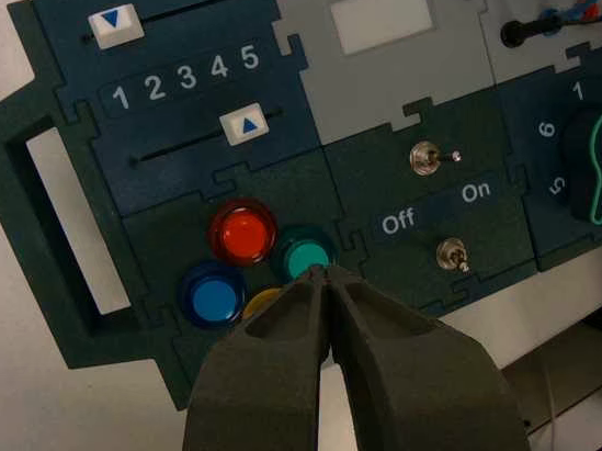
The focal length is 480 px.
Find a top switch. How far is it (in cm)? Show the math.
Pixel: (113, 23)
Opposite edges: (93, 33), (138, 19)
Size in pixels = sqrt((138 - 93)**2 + (33 - 19)**2) = 47 px
Physical size ~ 2.0 cm
Distance from the camera = focal length * physical size / size in pixels = 480 * 2.0 / 47 = 20.4 cm
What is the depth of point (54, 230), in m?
0.220
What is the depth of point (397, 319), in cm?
10.0
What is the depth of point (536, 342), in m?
0.375
